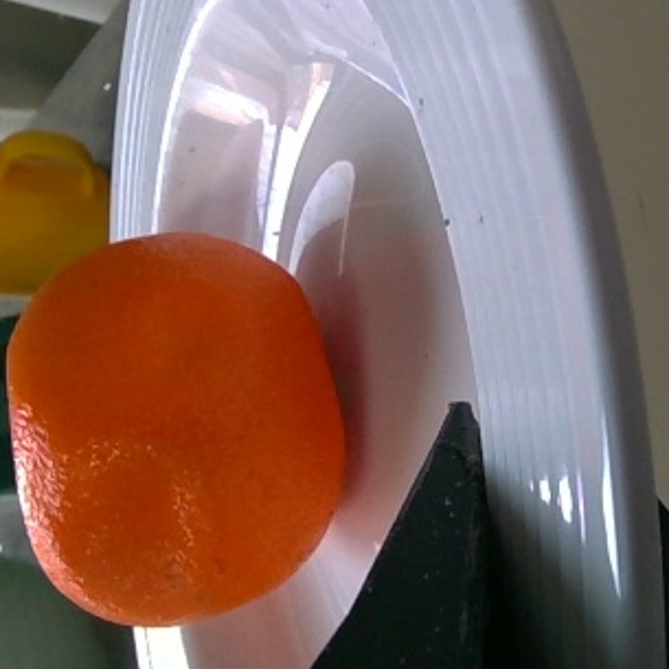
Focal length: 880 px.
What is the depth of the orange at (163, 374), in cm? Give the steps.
Physical size ≈ 6.4 cm
Edge pixels: (137, 240), (211, 612)
Apparent size = √((211 - 137)² + (612 - 240)²) = 379 px
Distance = focal length × physical size / apparent size = 880 × 6.4 / 379 = 14.9 cm
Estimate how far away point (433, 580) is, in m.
0.071
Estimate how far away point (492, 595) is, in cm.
7.9
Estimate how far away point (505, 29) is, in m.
0.066
